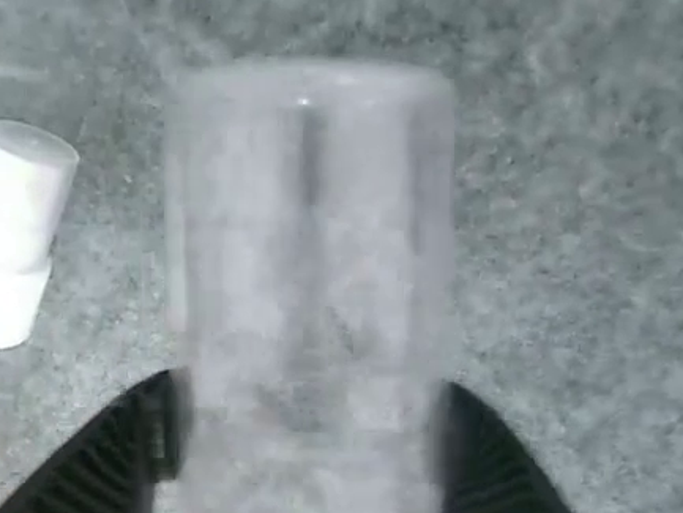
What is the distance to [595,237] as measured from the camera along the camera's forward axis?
146 millimetres

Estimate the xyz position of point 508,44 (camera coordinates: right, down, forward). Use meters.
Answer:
(0.030, -0.039, 0.134)

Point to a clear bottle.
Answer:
[309, 220]

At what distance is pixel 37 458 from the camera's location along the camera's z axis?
174mm

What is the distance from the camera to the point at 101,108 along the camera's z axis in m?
0.142

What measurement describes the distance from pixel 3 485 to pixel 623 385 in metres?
0.152

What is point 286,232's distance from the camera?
0.124 metres

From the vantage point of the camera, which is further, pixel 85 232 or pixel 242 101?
pixel 85 232

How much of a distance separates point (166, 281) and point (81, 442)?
5.4cm

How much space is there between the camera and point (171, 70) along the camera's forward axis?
139 mm

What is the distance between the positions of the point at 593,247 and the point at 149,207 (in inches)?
3.60

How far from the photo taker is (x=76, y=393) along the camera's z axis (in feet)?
0.546

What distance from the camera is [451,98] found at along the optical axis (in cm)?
13.8

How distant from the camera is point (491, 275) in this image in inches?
5.87

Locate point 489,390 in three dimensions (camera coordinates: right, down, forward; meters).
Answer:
(0.032, 0.030, 0.158)

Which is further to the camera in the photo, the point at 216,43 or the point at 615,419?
the point at 615,419

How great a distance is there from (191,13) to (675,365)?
0.121 m

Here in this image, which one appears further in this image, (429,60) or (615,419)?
(615,419)
